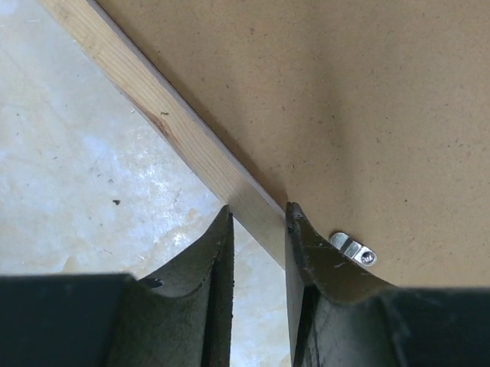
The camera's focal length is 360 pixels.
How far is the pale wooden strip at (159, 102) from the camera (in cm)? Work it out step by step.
True size: about 1.6 cm
Endpoints: (146, 115), (174, 89)
Size in the image = sqrt((174 - 146)^2 + (115 - 89)^2) = 38 px
Distance = focal length * true size / size in the image = 360 * 1.6 / 38 = 15.2 cm
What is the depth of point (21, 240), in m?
0.185
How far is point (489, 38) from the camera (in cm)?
13.9
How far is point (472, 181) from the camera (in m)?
0.155
